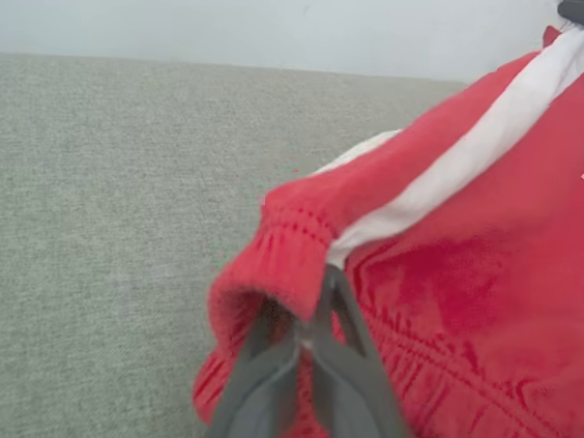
Based on this photo, what's the distance between the spot at <49, 29> and the spot at <154, 119> (centimeters)? No need to be exact. 25 cm
From this vantage point, how far off is the spot at <284, 58> (centimeters)? No need to be exact. 52 cm
Need depth of the spot at <57, 105> from the camera. Use centimeters. No need to be exact. 25 cm
Figure out whether the spot at <142, 36> or the spot at <154, 119> is nearer the camera. the spot at <154, 119>
How far is the spot at <256, 124> from where the picture was taken (centimeters)? No need to be exact. 28 cm
